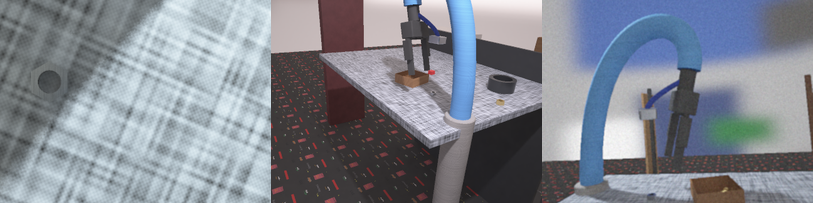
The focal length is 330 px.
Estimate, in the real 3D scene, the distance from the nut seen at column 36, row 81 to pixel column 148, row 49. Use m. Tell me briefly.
Around 0.067 m.
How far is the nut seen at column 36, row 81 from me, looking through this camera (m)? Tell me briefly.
It's 0.168 m away.
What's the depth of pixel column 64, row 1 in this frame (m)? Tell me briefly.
0.180 m.
